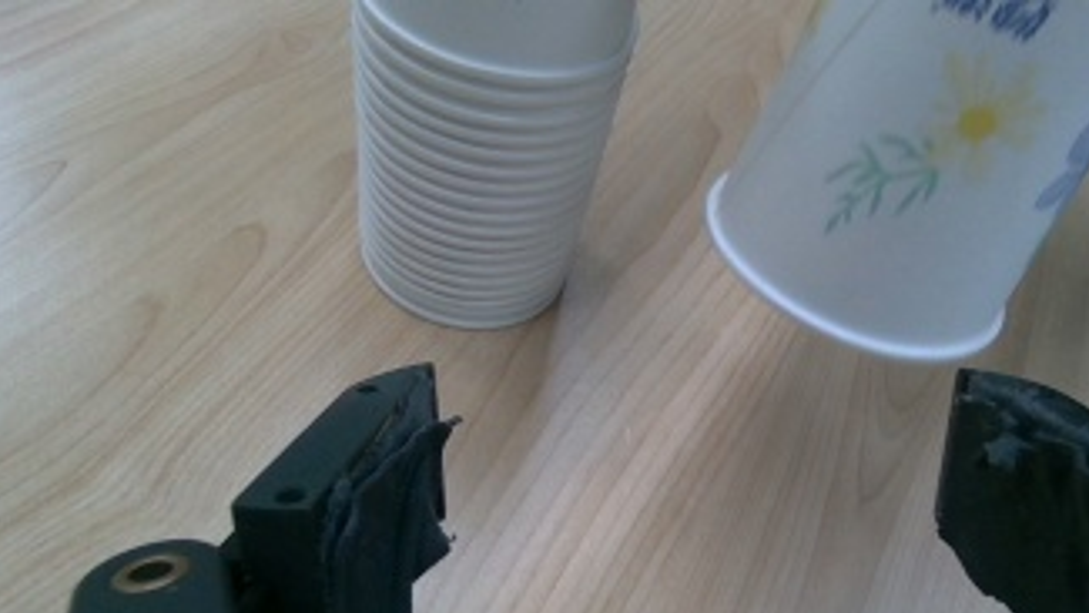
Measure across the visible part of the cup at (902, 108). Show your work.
Real size ≈ 5.6 cm
Endpoints: (801, 49), (1064, 203)
Size in the image = √((1064 − 801)² + (203 − 49)²) = 305 px
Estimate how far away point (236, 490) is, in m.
0.194
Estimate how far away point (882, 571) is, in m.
0.230
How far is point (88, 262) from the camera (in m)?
0.220
